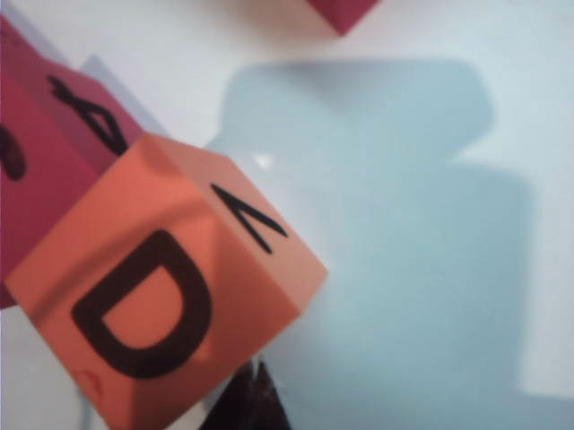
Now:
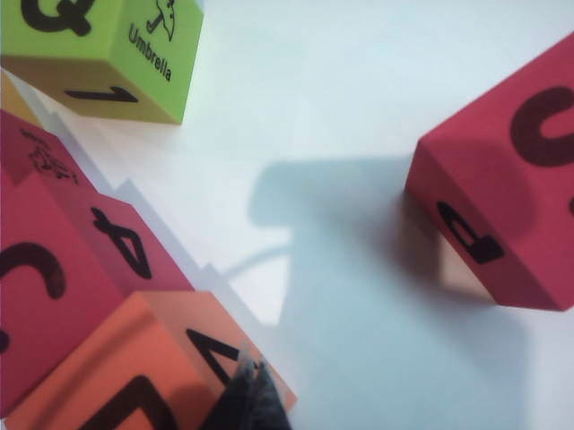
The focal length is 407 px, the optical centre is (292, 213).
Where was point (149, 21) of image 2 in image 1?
out of view
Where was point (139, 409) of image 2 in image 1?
moved
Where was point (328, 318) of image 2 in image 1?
[191, 92]
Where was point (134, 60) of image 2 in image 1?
out of view
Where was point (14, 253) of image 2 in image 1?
out of view
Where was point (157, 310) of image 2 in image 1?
moved
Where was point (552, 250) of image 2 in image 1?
out of view
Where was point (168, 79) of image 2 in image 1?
out of view
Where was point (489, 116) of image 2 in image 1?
out of view
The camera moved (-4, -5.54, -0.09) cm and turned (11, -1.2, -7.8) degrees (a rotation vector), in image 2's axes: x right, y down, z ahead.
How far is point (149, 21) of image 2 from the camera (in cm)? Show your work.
Match in image 1: out of view, so can't triangulate
Depth ≈ 13.9 cm
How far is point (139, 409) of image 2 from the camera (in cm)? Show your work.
Match in image 1: it moved, so can't triangulate
Depth ≈ 10.1 cm
